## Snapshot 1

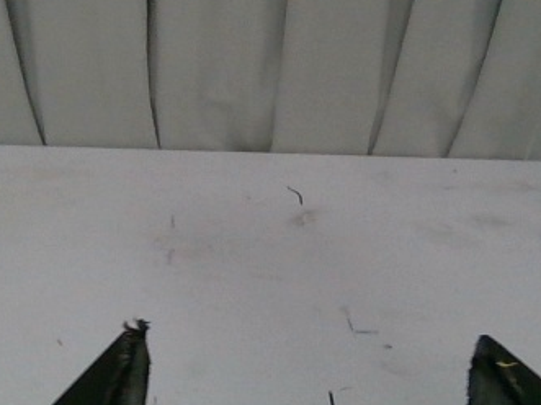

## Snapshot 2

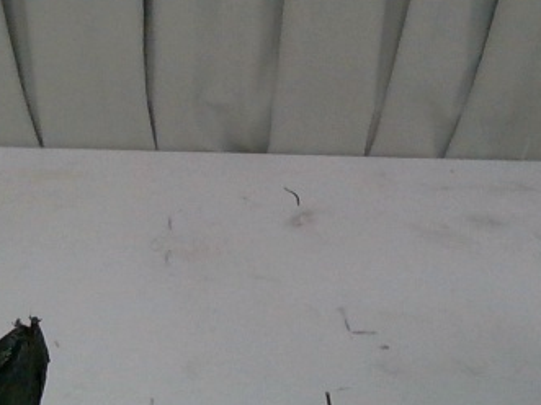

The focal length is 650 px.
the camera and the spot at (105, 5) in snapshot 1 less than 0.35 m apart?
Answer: No.
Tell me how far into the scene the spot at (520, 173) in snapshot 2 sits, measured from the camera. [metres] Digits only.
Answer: 0.71
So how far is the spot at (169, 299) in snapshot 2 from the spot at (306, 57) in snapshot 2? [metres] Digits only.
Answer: 0.27
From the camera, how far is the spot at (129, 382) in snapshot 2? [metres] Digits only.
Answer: 0.42
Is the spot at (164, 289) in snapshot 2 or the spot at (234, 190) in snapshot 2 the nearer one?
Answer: spot at (164, 289) in snapshot 2
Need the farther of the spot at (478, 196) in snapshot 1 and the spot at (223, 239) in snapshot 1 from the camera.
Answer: spot at (478, 196) in snapshot 1
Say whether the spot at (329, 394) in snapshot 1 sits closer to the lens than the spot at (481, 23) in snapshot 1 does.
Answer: Yes.
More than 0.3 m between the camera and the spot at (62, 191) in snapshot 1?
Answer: Yes.
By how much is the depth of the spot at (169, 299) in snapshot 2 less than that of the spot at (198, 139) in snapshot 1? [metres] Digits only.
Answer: 0.20
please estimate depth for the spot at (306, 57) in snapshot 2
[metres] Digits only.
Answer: 0.62
